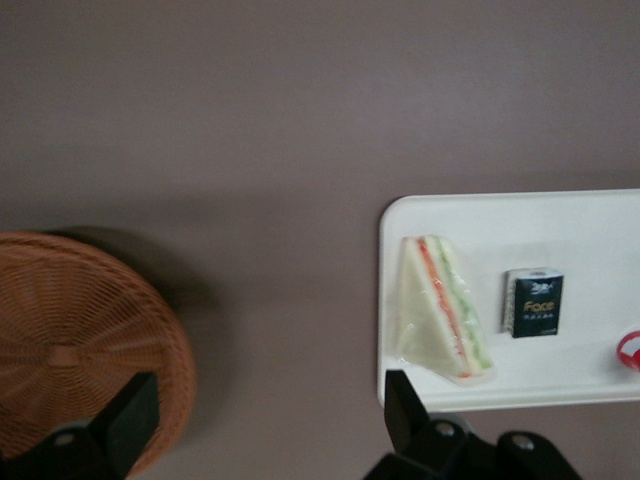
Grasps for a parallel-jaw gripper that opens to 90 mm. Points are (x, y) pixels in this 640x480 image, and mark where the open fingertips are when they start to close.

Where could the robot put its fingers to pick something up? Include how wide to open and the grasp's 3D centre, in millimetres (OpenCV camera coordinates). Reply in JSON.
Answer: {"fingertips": [[491, 277], [567, 271]], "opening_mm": 88, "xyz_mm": [232, 33, 432]}

